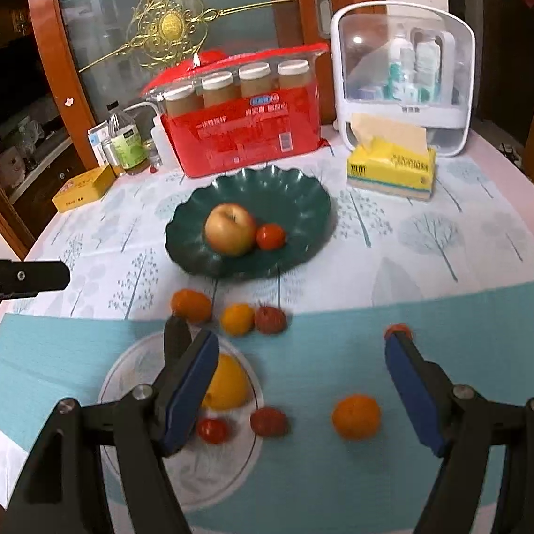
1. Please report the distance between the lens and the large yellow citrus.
Approximately 0.218 metres
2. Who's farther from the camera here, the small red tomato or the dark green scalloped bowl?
The dark green scalloped bowl
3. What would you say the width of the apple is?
Approximately 0.065 metres
